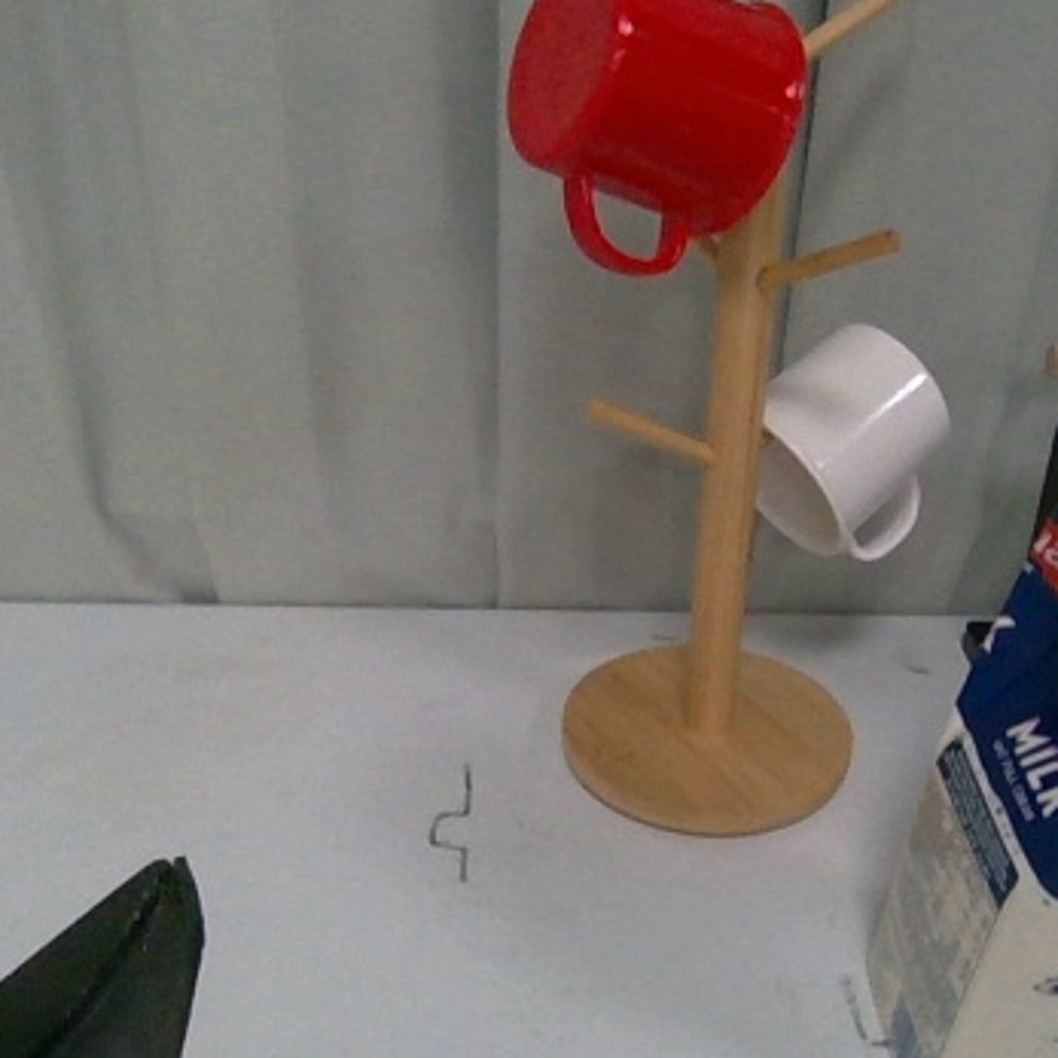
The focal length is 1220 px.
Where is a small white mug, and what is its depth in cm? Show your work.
Pixel: (852, 428)
Edge pixels: (807, 551), (885, 333)
Apparent size = sqrt((885 - 807)^2 + (551 - 333)^2) = 232 px
Actual size ≈ 9.0 cm
Depth = focal length * actual size / apparent size = 1220 * 9.0 / 232 = 47.3 cm
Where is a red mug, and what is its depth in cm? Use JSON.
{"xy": [657, 65], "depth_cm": 33.9}
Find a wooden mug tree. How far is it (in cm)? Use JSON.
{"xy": [724, 477], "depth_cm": 45.5}
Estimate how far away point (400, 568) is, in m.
0.61
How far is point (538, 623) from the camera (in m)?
0.62
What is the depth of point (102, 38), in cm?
45.5
